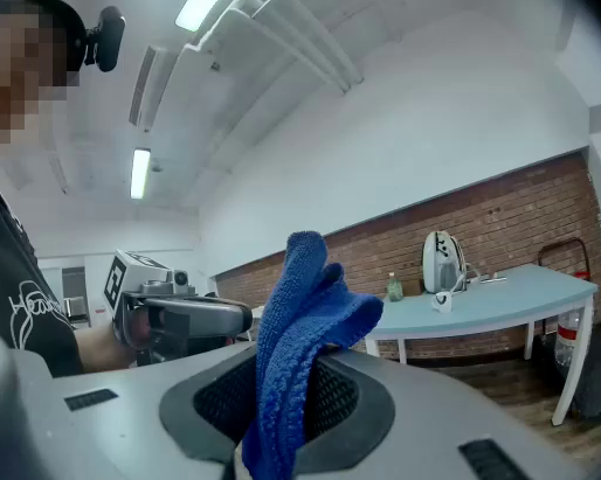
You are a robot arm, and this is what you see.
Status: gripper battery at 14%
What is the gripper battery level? 14%
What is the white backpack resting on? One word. Table
Report the depth value at the mug at (442, 301). In m, please. 0.73 metres
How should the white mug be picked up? Gently, by its handle or rim
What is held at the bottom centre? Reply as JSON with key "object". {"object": "blue cloth"}
